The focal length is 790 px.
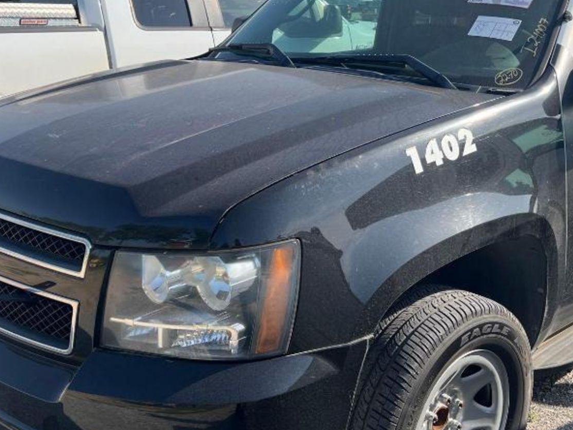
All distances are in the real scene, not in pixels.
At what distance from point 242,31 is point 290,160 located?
1834mm

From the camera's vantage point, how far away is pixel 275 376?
1927mm

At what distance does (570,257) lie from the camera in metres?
2.75

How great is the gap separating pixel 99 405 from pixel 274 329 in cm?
46

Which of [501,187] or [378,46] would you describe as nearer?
[501,187]

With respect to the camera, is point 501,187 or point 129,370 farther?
point 501,187

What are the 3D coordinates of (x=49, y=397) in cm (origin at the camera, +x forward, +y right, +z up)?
(205, -59, -46)

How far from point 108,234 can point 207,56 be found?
74.3 inches

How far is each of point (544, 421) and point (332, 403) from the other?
1.57 metres

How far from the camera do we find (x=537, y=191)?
254 centimetres

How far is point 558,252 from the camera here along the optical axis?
2684mm

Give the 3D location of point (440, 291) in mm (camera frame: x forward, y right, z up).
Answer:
(2375, 468, -232)

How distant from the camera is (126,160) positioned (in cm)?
220

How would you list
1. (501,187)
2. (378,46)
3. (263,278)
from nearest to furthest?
(263,278) < (501,187) < (378,46)

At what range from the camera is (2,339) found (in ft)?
7.46

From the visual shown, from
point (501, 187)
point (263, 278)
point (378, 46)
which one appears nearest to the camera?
point (263, 278)

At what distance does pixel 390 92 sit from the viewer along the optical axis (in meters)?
2.64

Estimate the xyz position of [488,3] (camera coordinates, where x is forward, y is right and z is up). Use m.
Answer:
(2.98, 0.78, 0.81)

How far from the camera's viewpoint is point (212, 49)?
3732 mm

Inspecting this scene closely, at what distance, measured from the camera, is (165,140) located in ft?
7.62

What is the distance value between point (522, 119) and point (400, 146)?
0.56m

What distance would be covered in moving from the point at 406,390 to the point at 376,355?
126 mm
